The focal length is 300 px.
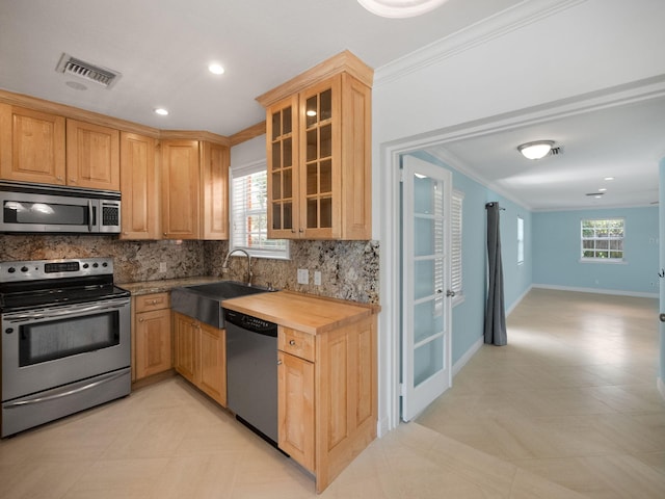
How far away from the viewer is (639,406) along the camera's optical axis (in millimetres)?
2650

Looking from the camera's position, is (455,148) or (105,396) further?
(455,148)

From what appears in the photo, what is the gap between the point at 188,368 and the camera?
2.79m

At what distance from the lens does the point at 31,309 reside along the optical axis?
220cm

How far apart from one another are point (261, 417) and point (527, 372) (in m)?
3.02

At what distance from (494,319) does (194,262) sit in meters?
4.16

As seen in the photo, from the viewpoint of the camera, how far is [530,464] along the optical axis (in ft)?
6.43

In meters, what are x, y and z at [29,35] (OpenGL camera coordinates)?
(-1.73, 1.22, -1.72)

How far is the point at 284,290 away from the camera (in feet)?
9.29

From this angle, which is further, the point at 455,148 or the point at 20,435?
the point at 455,148

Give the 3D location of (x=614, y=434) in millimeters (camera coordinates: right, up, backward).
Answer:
(2128, -1391, -2277)

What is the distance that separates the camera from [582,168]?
4.10 m

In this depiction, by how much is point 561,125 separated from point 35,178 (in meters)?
4.41

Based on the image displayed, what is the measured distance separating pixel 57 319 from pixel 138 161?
5.36 feet

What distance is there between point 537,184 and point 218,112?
5.14 m

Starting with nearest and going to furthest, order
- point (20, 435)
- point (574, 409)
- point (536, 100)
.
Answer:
point (536, 100) → point (20, 435) → point (574, 409)

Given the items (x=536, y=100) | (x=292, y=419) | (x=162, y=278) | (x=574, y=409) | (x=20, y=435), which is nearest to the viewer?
(x=536, y=100)

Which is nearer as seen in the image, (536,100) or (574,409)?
(536,100)

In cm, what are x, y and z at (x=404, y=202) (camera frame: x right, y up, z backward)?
(54, 35, -226)

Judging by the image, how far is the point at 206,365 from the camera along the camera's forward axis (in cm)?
255

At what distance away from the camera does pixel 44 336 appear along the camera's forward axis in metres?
2.26

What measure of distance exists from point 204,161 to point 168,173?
0.38 meters

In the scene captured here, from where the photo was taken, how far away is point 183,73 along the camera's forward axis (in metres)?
2.12
